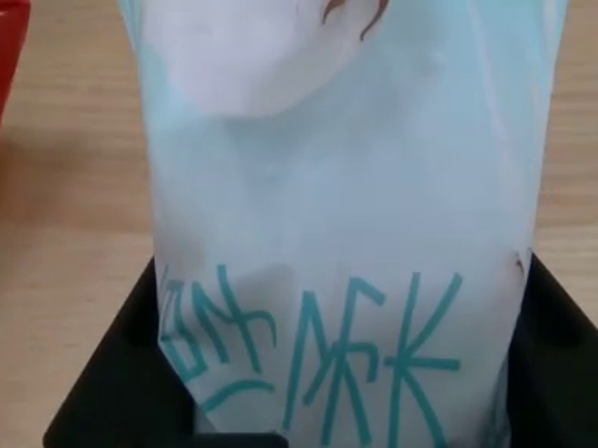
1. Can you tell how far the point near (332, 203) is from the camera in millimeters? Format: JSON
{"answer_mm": 68}
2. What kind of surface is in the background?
It is a light brown surface with a wood-like grain.
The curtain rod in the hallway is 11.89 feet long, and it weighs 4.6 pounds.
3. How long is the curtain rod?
The curtain rod is 11.89 feet long.
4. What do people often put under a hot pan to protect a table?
A trivet
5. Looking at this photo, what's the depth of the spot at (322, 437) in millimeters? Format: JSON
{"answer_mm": 75}
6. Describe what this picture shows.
A pale blue and white package with teal, stylised lettering fills most of the view, with dark gripper parts on either side of it and a bit of something red at the left edge.
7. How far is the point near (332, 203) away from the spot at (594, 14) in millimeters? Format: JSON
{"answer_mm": 215}
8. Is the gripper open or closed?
The gripper looks open, with its dark fingers spread apart on either side of the package.
